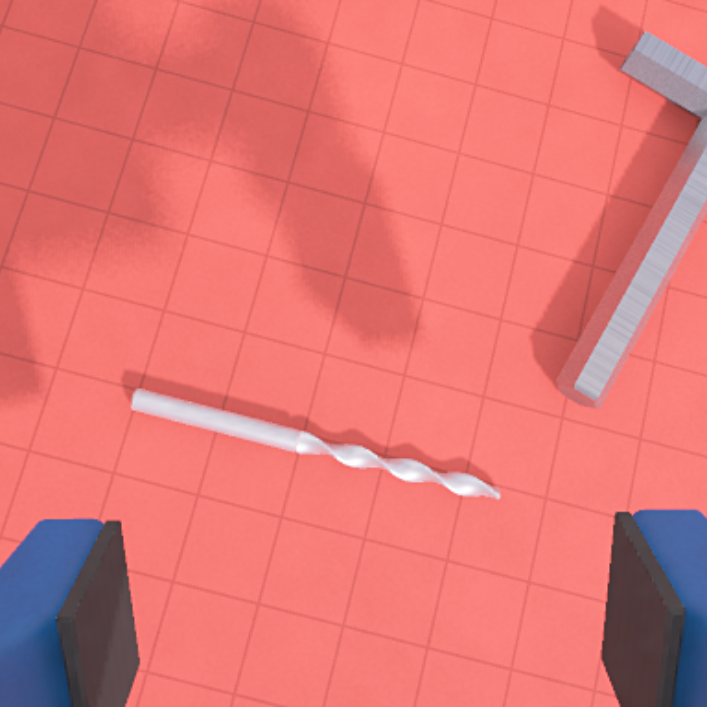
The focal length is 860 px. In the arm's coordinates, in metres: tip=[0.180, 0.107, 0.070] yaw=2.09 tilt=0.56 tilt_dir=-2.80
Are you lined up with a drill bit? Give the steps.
Drill bit: pixel (301, 442)
Going straight down, the gripper lands at: (340, 570)
Offset right in the image ≈ -0.006 m
Offset up in the image ≈ 0.022 m
Image right, in the arm's axes = (cos(yaw), sin(yaw)) = (cos(2.09), sin(2.09)) = (-0.496, 0.868)
Image up, in the arm's axes = (-sin(yaw), cos(yaw)) = (-0.868, -0.496)
Move = offset right × image right + offset up × image up = -0.006 × (-0.496, 0.868) + 0.022 × (-0.868, -0.496) = (-0.016, -0.016) m
Goal = tip + move = (0.180, 0.107) + (-0.016, -0.016) = (0.164, 0.091) m
Length of the move = √((-0.016)² + (-0.016)²) = 0.023 m
Lined up (within 0.02 m)? 0.023 ≥ 0.02, so no
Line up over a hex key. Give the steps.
Hex key: pixel (667, 214)
Going straight down, the gripper lands at: (340, 570)
Offset right in the image ≈ 0.060 m
Offset up in the image ≈ 0.063 m
Image right, in the arm's axes = (cos(yaw), sin(yaw)) = (cos(2.09), sin(2.09)) = (-0.496, 0.868)
Image up, in the arm's axes = (-sin(yaw), cos(yaw)) = (-0.868, -0.496)
Move = offset right × image right + offset up × image up = 0.060 × (-0.496, 0.868) + 0.063 × (-0.868, -0.496) = (-0.084, 0.021) m
Goal = tip + move = (0.180, 0.107) + (-0.084, 0.021) = (0.096, 0.128) m
Length of the move = √((-0.084)² + 0.021²) = 0.087 m
Lined up to begin with (within 0.02 m)? 0.087 ≥ 0.02, so no
